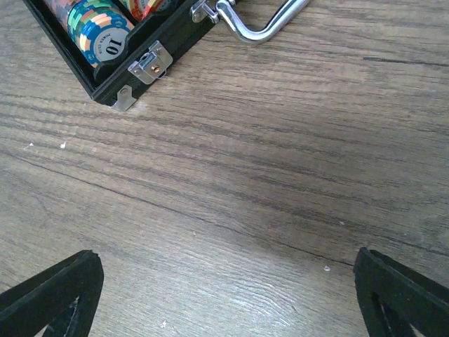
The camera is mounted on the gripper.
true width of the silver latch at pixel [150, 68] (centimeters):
2.6
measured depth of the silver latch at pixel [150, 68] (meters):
0.179
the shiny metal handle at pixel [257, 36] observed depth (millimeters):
177
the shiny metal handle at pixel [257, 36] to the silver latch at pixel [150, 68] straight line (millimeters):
73
